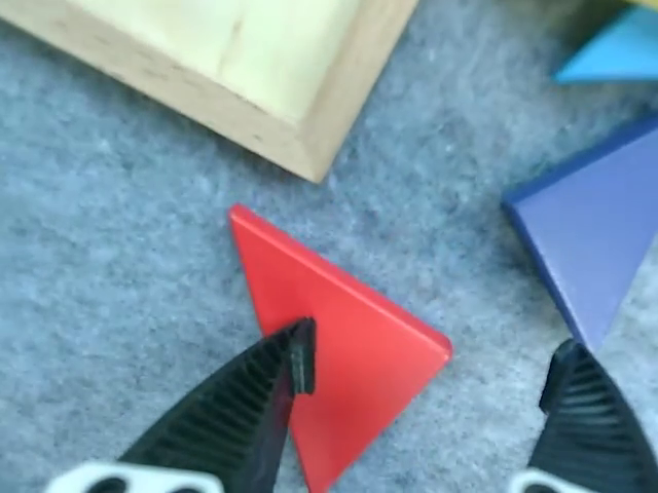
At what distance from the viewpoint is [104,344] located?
137 millimetres

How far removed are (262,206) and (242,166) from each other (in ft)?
0.037

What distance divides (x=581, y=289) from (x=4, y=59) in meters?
0.147

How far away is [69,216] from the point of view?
121mm

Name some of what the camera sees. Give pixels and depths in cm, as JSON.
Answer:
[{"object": "red triangle", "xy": [339, 349], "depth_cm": 12.2}]

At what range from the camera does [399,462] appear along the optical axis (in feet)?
0.494

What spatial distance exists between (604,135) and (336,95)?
63mm

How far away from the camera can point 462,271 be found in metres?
0.124

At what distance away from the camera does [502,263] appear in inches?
4.85

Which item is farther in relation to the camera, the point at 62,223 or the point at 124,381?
the point at 124,381

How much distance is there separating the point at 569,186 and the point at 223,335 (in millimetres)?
99

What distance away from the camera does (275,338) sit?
0.364 feet

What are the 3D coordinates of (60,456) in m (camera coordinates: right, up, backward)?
(-0.094, -0.070, -0.155)

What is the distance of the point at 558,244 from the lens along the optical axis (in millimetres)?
111

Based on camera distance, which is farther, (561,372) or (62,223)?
(62,223)

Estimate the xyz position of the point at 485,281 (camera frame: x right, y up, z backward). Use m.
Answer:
(0.039, -0.009, -0.125)

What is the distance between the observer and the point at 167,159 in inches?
4.51

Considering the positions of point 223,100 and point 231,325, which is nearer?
point 223,100
